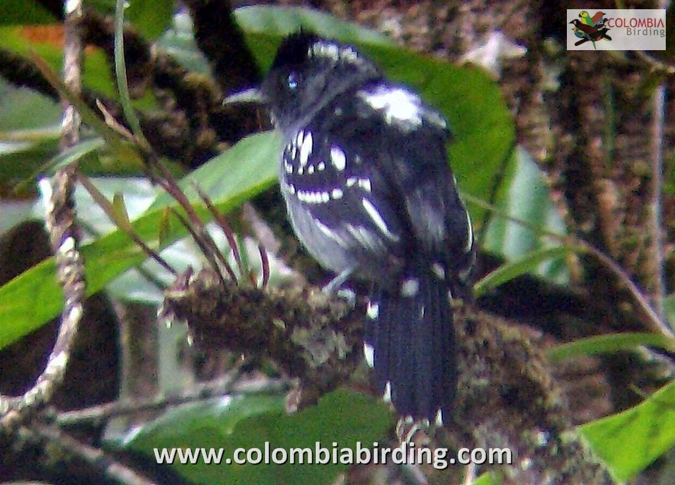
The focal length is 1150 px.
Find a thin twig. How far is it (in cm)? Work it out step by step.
Pixel: (657, 200)
Endpoints: (657, 313), (662, 82)
Size in pixels = √((662 - 657)² + (313 - 82)²) = 231 px
Real size ≈ 7.7 cm
Distance from the camera = focal length · real size / size in pixels = 1150 · 7.7 / 231 = 38.3 cm
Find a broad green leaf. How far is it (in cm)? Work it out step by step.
Pixel: (530, 211)
Endpoints: (515, 152), (536, 274)
Size in pixels = √((536 - 515)² + (274 - 152)²) = 124 px
Real size ≈ 4.0 cm
Distance from the camera = focal length · real size / size in pixels = 1150 · 4.0 / 124 = 37.1 cm
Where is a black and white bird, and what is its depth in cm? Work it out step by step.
Pixel: (375, 207)
Endpoints: (313, 34), (448, 410)
Size in pixels = √((448 - 313)² + (410 - 34)²) = 400 px
Real size ≈ 11.9 cm
Distance from the camera = focal length · real size / size in pixels = 1150 · 11.9 / 400 = 34.2 cm
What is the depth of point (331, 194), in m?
0.34
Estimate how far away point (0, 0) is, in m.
0.38
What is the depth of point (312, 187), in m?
0.34
